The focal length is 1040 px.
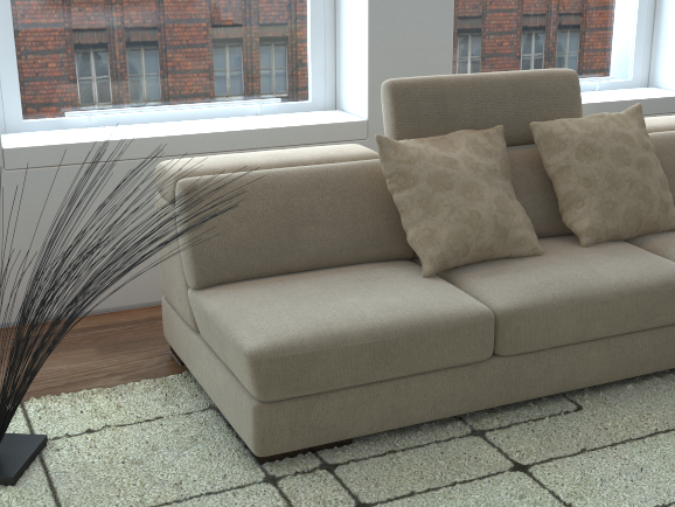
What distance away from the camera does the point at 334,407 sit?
2.89 meters

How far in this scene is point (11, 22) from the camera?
3984mm

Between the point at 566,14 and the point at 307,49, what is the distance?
1348 mm

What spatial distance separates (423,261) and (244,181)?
0.62 meters

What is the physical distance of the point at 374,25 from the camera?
166 inches

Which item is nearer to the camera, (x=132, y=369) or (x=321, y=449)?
(x=321, y=449)

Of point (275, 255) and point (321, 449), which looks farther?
point (275, 255)

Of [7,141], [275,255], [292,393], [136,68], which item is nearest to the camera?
[292,393]

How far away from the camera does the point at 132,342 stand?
12.4ft

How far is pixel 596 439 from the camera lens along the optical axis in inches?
118

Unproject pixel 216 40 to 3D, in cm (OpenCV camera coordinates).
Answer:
(-50, -88, 433)

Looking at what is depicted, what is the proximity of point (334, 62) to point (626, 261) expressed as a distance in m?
1.73

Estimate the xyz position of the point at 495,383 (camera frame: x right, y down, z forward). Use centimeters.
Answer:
(48, 39, 310)

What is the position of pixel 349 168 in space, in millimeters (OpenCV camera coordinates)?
(42, -280, 3447)

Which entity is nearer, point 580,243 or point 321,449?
point 321,449

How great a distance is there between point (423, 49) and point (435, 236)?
1316 mm

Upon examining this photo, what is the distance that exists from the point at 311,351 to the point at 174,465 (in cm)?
50

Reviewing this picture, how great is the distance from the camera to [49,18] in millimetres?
4043

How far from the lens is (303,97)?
4545mm

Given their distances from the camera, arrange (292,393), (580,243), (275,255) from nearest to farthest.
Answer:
(292,393) → (275,255) → (580,243)

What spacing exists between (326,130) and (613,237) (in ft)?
4.23

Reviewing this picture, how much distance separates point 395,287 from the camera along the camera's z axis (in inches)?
124

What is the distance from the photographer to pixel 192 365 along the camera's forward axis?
3349 millimetres
